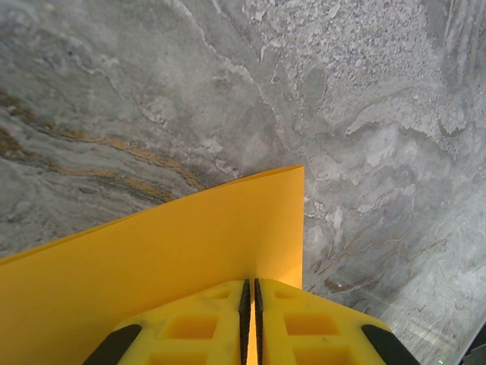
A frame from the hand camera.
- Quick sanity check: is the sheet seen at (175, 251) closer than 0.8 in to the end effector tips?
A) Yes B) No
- B
